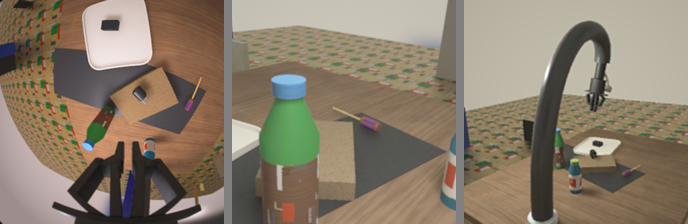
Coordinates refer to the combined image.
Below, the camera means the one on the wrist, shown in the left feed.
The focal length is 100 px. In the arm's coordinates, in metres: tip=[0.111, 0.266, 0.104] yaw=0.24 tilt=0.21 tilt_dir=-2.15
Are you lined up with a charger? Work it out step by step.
Charger: pixel (140, 94)
Where the gripper would land: (139, 93)
Gap right in the picture ≈ 0.003 m
Gap up in the picture ≈ -0.001 m
Picture right, in the arm's axes = (cos(yaw), sin(yaw)) = (cos(0.24), sin(0.24)) = (0.971, 0.238)
Picture up, in the arm's axes = (-sin(yaw), cos(yaw)) = (-0.238, 0.971)
Move = gap right × picture right + gap up × picture up = 0.003 × (0.971, 0.238) + (-0.001) × (-0.238, 0.971) = (0.003, 0.000) m
Target = tip + move = (0.111, 0.266) + (0.003, 0.000) = (0.114, 0.266) m
Distance to move = √(0.003² + 0.000²) = 0.003 m
Lined up (within 0.02 m)? 0.003 < 0.02, so yes
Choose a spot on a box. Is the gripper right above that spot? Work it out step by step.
Box: pixel (154, 94)
Where the gripper would land: (139, 93)
Gap right in the picture ≈ 0.045 m
Gap up in the picture ≈ -0.010 m
Picture right, in the arm's axes = (cos(yaw), sin(yaw)) = (cos(0.24), sin(0.24)) = (0.971, 0.238)
Picture up, in the arm's axes = (-sin(yaw), cos(yaw)) = (-0.238, 0.971)
Move = gap right × picture right + gap up × picture up = 0.045 × (0.971, 0.238) + (-0.010) × (-0.238, 0.971) = (0.046, 0.001) m
Target = tip + move = (0.111, 0.266) + (0.046, 0.001) = (0.157, 0.267) m
Distance to move = √(0.046² + 0.001²) = 0.046 m
Lined up (within 0.02 m)? 0.046 ≥ 0.02, so no
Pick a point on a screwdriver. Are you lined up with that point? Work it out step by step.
Screwdriver: pixel (191, 99)
Where the gripper would land: (139, 93)
Gap right in the picture ≈ 0.173 m
Gap up in the picture ≈ -0.019 m
Picture right, in the arm's axes = (cos(yaw), sin(yaw)) = (cos(0.24), sin(0.24)) = (0.971, 0.238)
Picture up, in the arm's axes = (-sin(yaw), cos(yaw)) = (-0.238, 0.971)
Move = gap right × picture right + gap up × picture up = 0.173 × (0.971, 0.238) + (-0.019) × (-0.238, 0.971) = (0.173, 0.023) m
Target = tip + move = (0.111, 0.266) + (0.173, 0.023) = (0.284, 0.289) m
Distance to move = √(0.173² + 0.023²) = 0.175 m
Lined up (within 0.02 m)? 0.175 ≥ 0.02, so no
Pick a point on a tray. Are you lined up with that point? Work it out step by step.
Tray: pixel (121, 41)
Where the gripper would land: (139, 93)
Gap right in the picture ≈ -0.060 m
Gap up in the picture ≈ 0.142 m
Picture right, in the arm's axes = (cos(yaw), sin(yaw)) = (cos(0.24), sin(0.24)) = (0.971, 0.238)
Picture up, in the arm's axes = (-sin(yaw), cos(yaw)) = (-0.238, 0.971)
Move = gap right × picture right + gap up × picture up = -0.060 × (0.971, 0.238) + 0.142 × (-0.238, 0.971) = (-0.092, 0.124) m
Target = tip + move = (0.111, 0.266) + (-0.092, 0.124) = (0.019, 0.390) m
Distance to move = √((-0.092)² + 0.124²) = 0.154 m
Lined up (within 0.02 m)? 0.154 ≥ 0.02, so no
